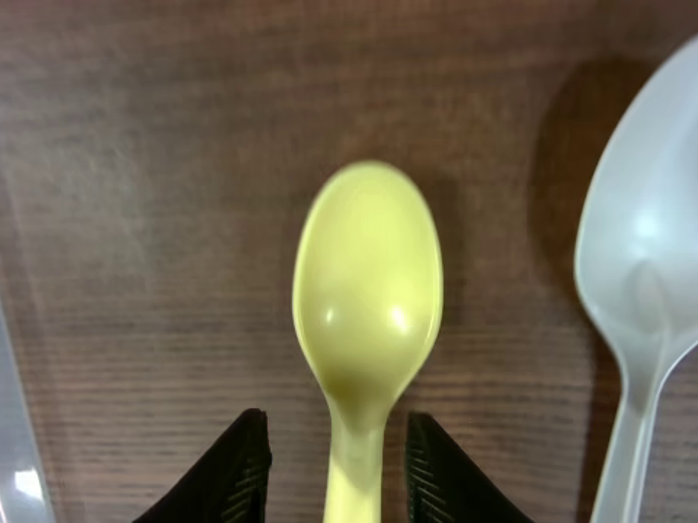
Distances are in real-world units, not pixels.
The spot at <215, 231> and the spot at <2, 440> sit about 9.2 cm from each other.
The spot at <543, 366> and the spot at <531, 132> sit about 5.4 cm from each other.
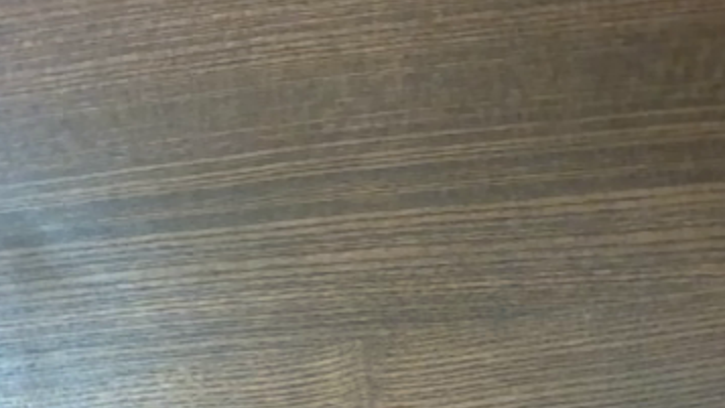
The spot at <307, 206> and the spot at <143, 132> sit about 6.8 cm from each other.
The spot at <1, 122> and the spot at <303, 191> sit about 11.8 cm from each other.
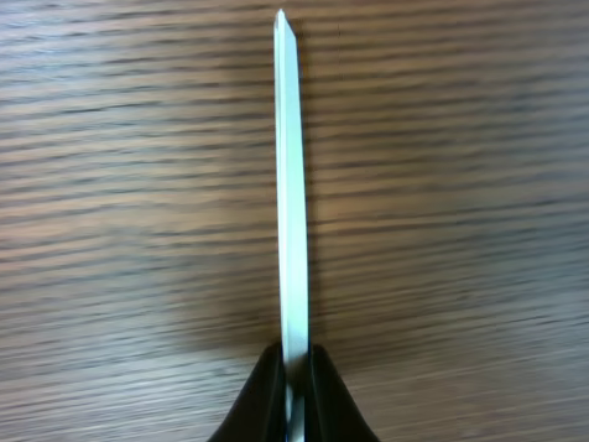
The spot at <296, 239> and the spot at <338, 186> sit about 1.5 cm from each other.
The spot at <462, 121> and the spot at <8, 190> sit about 9.8 cm from each other.
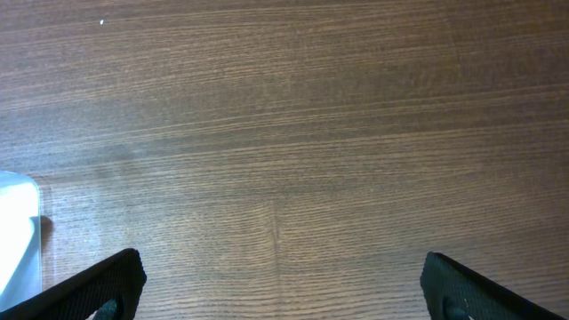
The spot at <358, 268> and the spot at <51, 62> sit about 31.4 cm from each other.
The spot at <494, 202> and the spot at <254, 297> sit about 19.8 cm from each other.
